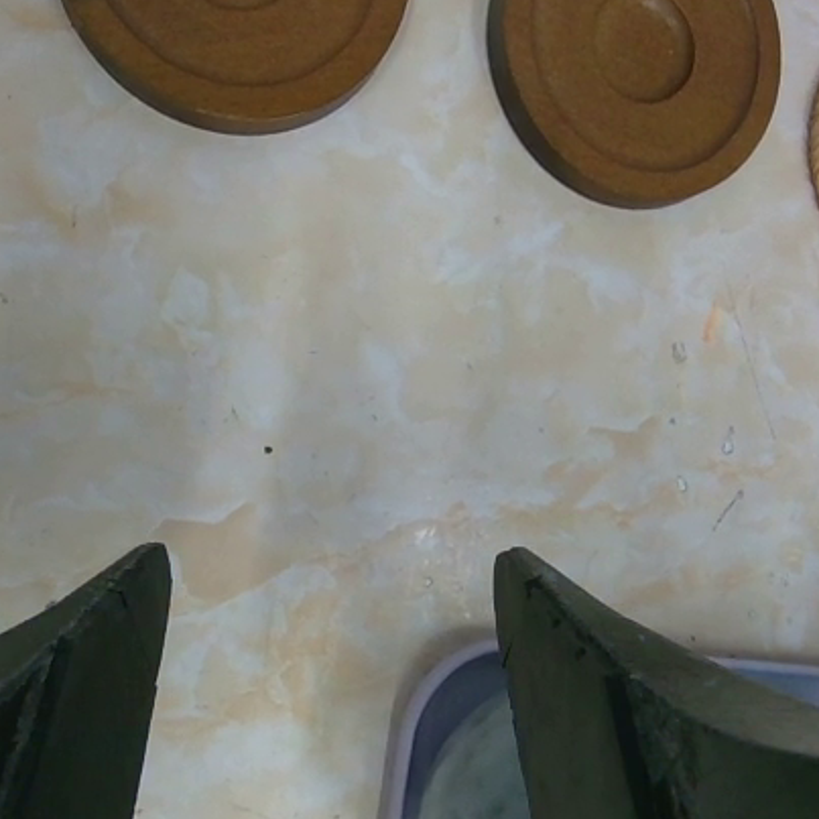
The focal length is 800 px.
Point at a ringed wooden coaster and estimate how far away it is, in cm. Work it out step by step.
Position in the image: (228, 53)
Edge pixels: (96, 55), (383, 55)
Size in pixels = 383 − 96 = 287 px
True size ≈ 8.7 cm
Depth = focal length × true size / size in pixels = 800 × 8.7 / 287 = 24.3 cm
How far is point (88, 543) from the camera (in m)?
0.24
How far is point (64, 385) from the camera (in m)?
0.24
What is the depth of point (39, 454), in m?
0.23
